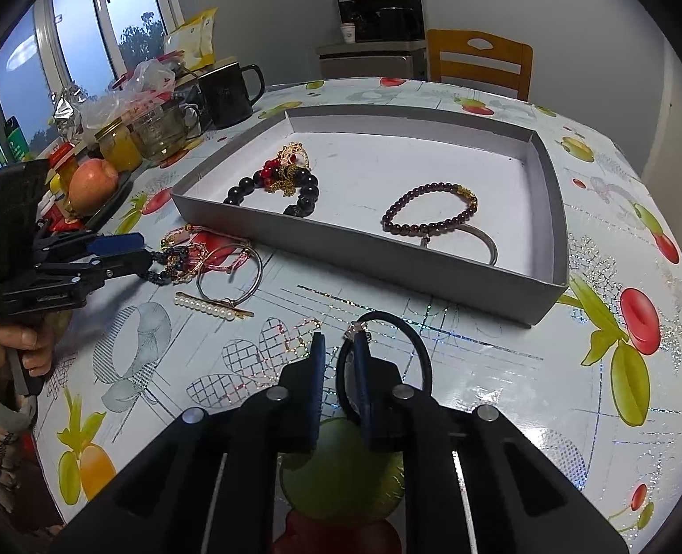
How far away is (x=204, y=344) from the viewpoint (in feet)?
0.47

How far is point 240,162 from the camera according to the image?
10.44 inches

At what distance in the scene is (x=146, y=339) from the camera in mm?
150

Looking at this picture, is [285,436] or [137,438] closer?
[285,436]

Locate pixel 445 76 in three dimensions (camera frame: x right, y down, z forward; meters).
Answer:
(0.415, -0.785, 0.793)

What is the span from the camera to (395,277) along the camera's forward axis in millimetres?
142

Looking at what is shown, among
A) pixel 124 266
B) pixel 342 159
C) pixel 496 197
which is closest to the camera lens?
pixel 124 266

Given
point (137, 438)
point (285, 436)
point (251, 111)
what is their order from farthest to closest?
point (251, 111), point (137, 438), point (285, 436)

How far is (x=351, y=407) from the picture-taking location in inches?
4.38

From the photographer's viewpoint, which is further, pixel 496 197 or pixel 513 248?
pixel 496 197

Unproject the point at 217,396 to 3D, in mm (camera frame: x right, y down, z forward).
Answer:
(-64, 62, 121)

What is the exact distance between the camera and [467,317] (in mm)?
129

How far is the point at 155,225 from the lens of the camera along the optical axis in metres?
0.24

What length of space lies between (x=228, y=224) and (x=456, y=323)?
0.536 ft

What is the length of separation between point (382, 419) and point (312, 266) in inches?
4.41

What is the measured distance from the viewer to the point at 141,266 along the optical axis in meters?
0.17

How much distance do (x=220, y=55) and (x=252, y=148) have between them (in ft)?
3.26

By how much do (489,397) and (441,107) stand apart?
38.9 centimetres

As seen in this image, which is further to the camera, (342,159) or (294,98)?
(294,98)

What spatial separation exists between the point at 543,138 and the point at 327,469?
0.41m

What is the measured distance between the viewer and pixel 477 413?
0.07 meters

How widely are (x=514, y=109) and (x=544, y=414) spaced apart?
0.46 metres

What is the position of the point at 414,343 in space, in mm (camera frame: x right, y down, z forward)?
(36, 32, 126)
